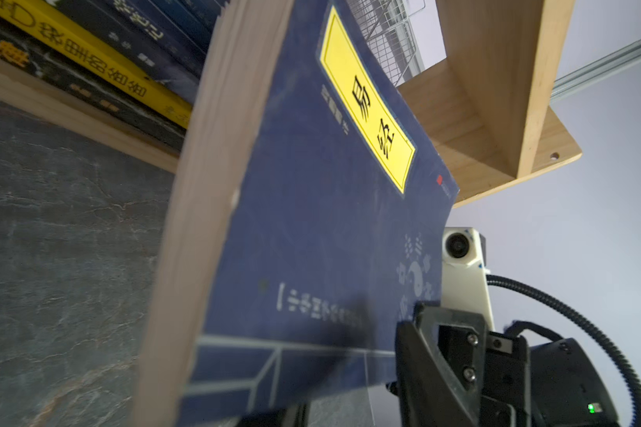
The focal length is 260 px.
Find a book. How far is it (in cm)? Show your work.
Position in the image: (109, 64)
Endpoints: (69, 58), (86, 31)
Size in the image = √((86 - 69)² + (58 - 31)²) = 32 px
Physical size ≈ 1.3 cm
Depth = focal length × physical size / size in the image = 260 × 1.3 / 32 = 10.6 cm
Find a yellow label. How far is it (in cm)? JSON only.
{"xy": [392, 148], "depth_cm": 13.6}
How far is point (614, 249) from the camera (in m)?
0.598
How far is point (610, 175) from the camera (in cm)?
64.5
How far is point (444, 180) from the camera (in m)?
0.197
